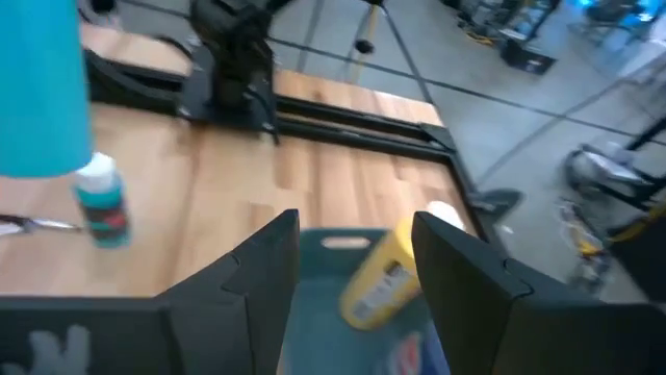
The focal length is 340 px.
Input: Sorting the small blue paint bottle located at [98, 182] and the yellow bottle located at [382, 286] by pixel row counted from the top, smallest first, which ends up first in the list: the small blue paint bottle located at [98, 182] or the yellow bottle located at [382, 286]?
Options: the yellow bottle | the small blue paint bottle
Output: the small blue paint bottle
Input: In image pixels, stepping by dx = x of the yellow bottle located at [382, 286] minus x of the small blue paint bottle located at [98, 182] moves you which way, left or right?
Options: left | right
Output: right
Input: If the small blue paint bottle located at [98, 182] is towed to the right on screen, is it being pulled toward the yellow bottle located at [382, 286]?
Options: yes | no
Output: yes
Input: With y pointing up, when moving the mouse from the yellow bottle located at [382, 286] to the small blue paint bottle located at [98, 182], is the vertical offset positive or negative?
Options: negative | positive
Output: positive
